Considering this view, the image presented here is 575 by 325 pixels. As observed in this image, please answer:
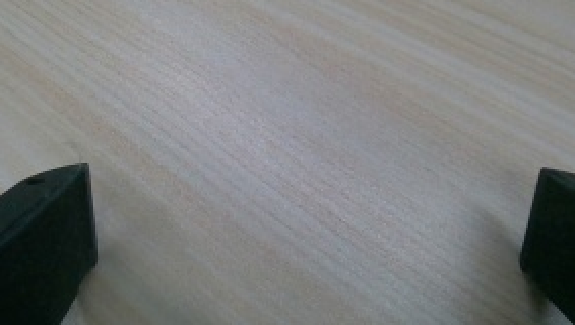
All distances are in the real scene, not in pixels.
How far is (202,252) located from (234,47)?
0.058 m

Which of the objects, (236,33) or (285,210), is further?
(236,33)

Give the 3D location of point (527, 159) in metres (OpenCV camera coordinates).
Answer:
(0.059, -0.001, 0.112)

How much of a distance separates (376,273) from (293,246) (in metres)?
0.019

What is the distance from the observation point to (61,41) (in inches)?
4.77

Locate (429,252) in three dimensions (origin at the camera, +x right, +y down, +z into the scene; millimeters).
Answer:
(32, 20, 101)

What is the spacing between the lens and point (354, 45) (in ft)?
0.409

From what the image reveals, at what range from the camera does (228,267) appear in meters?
0.098

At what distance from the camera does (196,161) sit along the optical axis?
10.8 centimetres

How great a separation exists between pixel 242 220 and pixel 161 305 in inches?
1.00

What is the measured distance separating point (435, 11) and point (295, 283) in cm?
8.9

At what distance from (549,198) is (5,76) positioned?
0.433 feet

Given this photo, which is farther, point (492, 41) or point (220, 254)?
point (492, 41)

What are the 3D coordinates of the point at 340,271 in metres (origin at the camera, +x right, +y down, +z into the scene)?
(0.011, 0.024, 0.099)

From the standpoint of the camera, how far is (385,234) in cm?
10.3

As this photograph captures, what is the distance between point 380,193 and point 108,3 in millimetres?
96

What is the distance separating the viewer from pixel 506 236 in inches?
4.09

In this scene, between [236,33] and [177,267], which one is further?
[236,33]

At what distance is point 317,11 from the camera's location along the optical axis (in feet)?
0.425

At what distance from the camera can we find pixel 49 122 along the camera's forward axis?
0.362 ft

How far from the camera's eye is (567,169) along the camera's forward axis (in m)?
0.112
